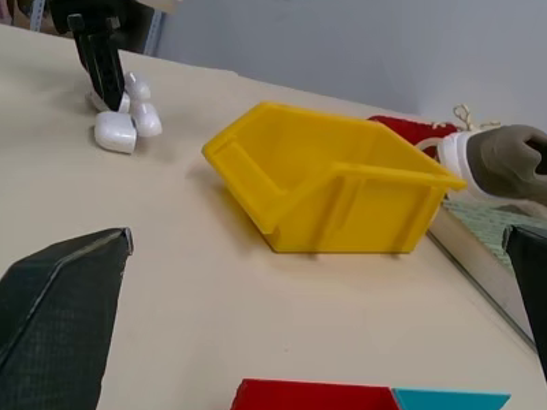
### The spot at (248,395) nearer to the lens than the spot at (38,339)?
A) No
B) Yes
A) No

### I need to know which of the spot at (90,330) and the spot at (357,394) is farther from the camera.
A) the spot at (357,394)
B) the spot at (90,330)
A) the spot at (357,394)

### What distance is there between the spot at (357,394) and the spot at (84,268)?
A) 30.1 cm
B) 73.5 cm
C) 47.1 cm
D) 19.3 cm
D) 19.3 cm

### Determine whether the spot at (84,268) or the spot at (249,397) is closer to the camera.
A) the spot at (84,268)
B) the spot at (249,397)
A) the spot at (84,268)

### How far is the spot at (82,246) from where the picture was taken?
A) 8.4 cm
B) 5.6 cm
A) 8.4 cm

### In three-dimensional space, how far apart are the spot at (82,246) and the spot at (249,397)?
A) 16.4 cm
B) 32.7 cm
A) 16.4 cm

